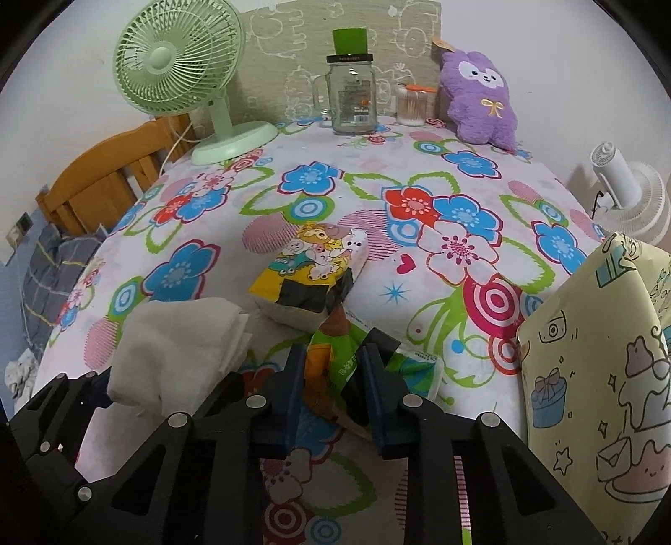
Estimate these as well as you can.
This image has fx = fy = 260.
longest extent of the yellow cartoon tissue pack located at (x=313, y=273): 3.2 inches
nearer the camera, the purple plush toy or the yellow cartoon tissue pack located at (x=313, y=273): The yellow cartoon tissue pack
